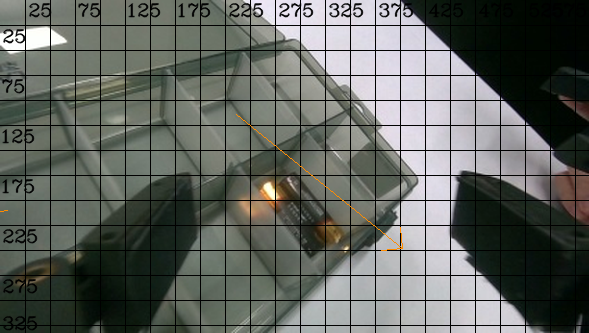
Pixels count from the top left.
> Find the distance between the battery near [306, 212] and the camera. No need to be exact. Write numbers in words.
Eighteen centimetres
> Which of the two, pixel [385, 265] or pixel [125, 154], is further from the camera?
Pixel [385, 265]
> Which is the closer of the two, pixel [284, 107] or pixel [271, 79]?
Pixel [284, 107]
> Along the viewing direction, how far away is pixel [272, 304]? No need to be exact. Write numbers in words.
Sixteen centimetres
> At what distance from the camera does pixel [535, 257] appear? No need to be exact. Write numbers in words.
Seven centimetres
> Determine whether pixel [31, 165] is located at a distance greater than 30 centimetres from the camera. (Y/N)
N
